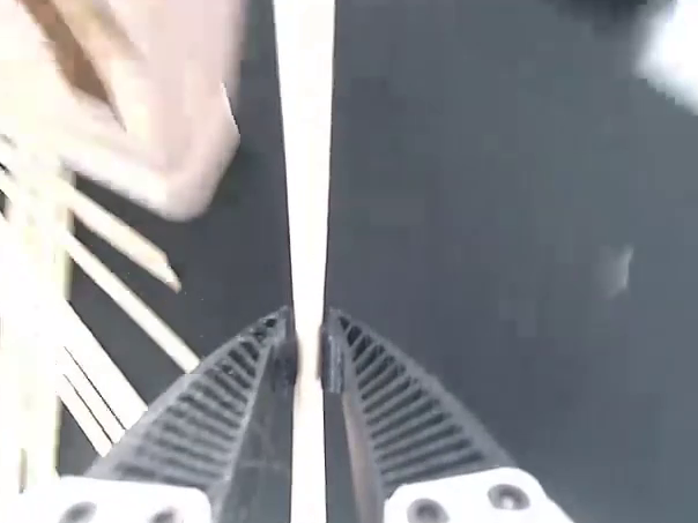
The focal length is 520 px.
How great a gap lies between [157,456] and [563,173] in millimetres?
333

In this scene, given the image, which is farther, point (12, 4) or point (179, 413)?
point (12, 4)

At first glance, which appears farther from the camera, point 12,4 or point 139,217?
point 139,217

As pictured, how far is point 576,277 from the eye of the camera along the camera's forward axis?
12.96 inches

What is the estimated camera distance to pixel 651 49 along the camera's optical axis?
40.9 cm

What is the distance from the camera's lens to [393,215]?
1.025 feet

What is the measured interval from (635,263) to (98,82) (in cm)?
32.2

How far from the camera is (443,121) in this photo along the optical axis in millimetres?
343

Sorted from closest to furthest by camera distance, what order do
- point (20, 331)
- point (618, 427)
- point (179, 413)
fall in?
1. point (179, 413)
2. point (20, 331)
3. point (618, 427)

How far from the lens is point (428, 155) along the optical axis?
332mm

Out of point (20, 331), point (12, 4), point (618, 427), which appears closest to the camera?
point (12, 4)

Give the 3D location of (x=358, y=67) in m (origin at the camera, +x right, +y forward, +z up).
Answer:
(0.006, 0.338, 0.125)

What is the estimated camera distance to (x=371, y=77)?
0.339 metres

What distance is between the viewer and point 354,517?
0.833 ft

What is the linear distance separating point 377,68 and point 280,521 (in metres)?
0.270

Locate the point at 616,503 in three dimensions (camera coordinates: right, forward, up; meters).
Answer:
(0.147, 0.291, -0.133)

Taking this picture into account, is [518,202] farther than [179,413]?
Yes

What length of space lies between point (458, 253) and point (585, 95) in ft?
0.555

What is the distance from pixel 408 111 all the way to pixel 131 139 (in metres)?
0.178

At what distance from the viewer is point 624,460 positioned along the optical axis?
30.0 cm

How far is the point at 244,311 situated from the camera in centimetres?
27.1

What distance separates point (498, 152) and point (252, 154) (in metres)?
0.161

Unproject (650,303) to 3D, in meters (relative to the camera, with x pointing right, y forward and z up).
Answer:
(0.190, 0.335, -0.026)
